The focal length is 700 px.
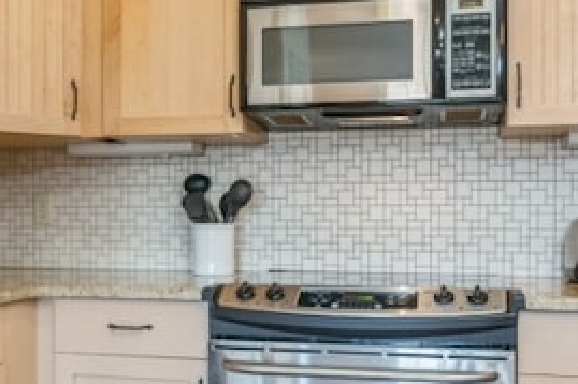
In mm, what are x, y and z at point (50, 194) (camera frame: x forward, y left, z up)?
(2630, 897, -14)

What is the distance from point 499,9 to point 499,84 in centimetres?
20

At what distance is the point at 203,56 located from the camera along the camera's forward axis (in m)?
2.19

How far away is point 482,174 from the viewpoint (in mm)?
2318

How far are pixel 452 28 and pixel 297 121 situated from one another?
21.4 inches

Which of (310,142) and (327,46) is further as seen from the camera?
(310,142)

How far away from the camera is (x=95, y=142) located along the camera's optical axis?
243 cm

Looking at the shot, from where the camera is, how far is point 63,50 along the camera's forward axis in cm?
226

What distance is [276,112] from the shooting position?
2.10 metres

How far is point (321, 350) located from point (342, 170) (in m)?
0.81

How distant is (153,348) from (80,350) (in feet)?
0.74

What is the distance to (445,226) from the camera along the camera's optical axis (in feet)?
7.64

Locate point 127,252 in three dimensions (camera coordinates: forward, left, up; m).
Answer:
(2.56, 0.59, -0.23)

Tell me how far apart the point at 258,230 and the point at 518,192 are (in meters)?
0.88

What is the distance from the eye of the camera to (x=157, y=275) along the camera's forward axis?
2.40m

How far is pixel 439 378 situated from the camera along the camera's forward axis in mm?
1696

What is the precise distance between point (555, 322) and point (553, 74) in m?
0.72

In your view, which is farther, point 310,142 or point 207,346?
point 310,142

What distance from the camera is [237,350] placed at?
183 cm

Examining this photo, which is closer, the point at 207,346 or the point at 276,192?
the point at 207,346

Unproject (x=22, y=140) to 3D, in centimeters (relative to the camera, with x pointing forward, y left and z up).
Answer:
(237, 90, 17)
